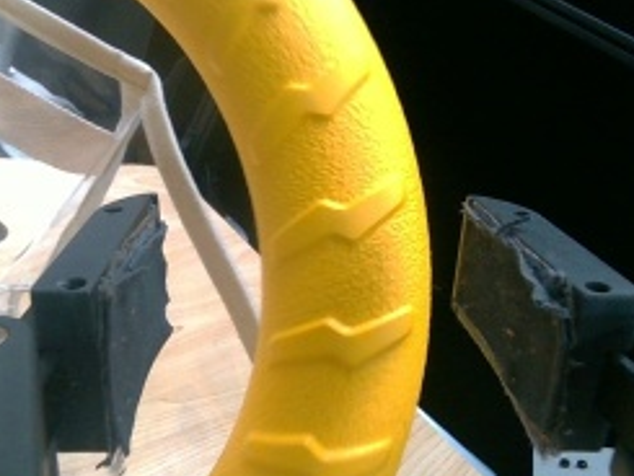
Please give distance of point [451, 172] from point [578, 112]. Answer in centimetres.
25.1 cm

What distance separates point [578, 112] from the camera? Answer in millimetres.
1040 mm

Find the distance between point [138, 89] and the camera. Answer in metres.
0.215 m

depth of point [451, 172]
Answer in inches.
46.2 in

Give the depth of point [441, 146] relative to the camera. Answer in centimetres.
117.9 cm

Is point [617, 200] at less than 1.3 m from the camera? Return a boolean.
true

